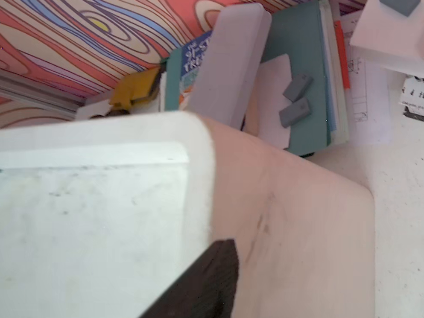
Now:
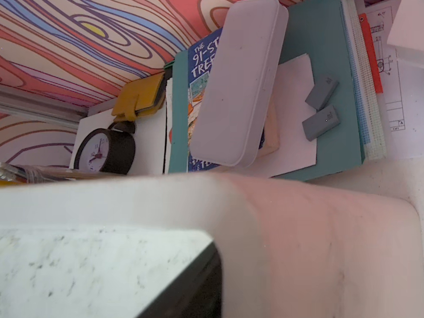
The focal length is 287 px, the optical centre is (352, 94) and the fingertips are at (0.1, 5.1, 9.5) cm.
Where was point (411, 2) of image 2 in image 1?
[371, 11]
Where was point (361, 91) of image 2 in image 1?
[331, 85]
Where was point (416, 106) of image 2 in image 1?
[378, 101]
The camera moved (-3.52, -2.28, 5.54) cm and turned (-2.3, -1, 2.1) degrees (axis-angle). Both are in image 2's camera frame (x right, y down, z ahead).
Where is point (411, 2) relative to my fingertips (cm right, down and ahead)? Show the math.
Match in image 1: (371, 11)
Lens distortion: small
With the camera's turn undone = (371, 11) rotated by (2.3, 1, -2.1) degrees = (373, -2)
Shift in x = 373 - 411 = -38 px
Pixels from centre = 373 - 352 = 21 px
Depth = (focal length × move right - pixels from centre × move ahead) / shift = (287 × (-3.52) - 21 × 5.54) / (-38) = (-1010.24 - 116.34) / (-38) = -1126.58 / (-38) = 29.6 cm
Right of the camera ≈ 6.1 cm
Down from the camera ≈ -8.9 cm
Offset = (right, down, depth) - fingertips = (6.1, -8.9, 29.6) - (0.1, 5.1, 9.5) = (6.0, -14.0, 20.1) cm
Between the fingers? no
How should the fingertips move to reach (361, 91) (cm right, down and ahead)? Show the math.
Match in image 1: (331, 85)
Lens distortion: small
With the camera's turn undone = (331, 85) rotated by (2.3, 1, -2.1) degrees = (335, 74)
Shift in x = 335 - 361 = -26 px
Pixels from centre = 335 - 352 = -17 px
Depth = (focal length × move right - pixels from centre × move ahead) / shift = (287 × (-3.52) - (-17) × 5.54) / (-26) = (-1010.24 - (-94.18)) / (-26) = -916.06 / (-26) = 35.2 cm
Right of the camera = (x - centre x) × depth / focal length = (361 - 352) × 35.2 / 287 = 1.1 cm
Down from the camera = (y - centre y) × depth / focal length = (91 - 94) × 35.2 / 287 = -0.4 cm
Offset = (right, down, depth) - fingertips = (1.1, -0.4, 35.2) - (0.1, 5.1, 9.5) = (1.0, -5.5, 25.7) cm
Between the fingers? no
